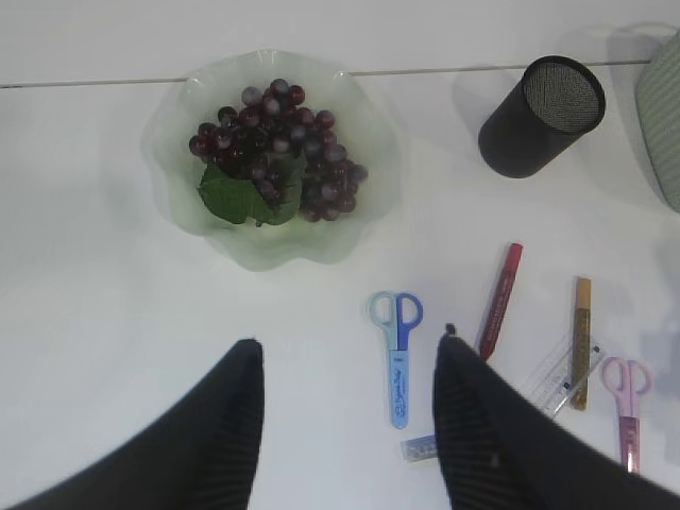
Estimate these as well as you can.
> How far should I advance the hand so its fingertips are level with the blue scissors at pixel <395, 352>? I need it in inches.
12.4
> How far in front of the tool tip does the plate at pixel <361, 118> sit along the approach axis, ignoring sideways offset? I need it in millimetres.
416
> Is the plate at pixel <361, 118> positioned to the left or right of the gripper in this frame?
right
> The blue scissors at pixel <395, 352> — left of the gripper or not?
no
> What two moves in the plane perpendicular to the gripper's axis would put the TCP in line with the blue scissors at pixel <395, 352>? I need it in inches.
1.9 to the right / 8.0 down
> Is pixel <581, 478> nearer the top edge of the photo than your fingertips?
no
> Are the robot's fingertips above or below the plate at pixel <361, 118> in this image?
below
